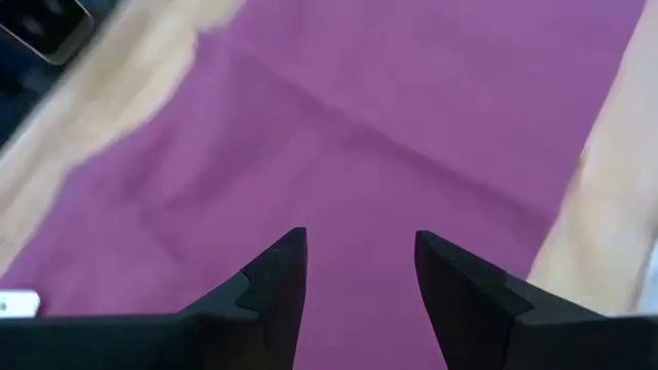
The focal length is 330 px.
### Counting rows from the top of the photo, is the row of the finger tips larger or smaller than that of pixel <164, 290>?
Smaller.

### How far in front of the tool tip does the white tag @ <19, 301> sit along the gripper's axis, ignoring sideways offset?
4.1 cm.

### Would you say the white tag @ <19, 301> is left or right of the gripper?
Left.

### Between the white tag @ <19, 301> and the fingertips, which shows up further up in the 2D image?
The fingertips.

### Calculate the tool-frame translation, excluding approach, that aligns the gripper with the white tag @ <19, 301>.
Left: 17.1 cm, then down: 5.8 cm.

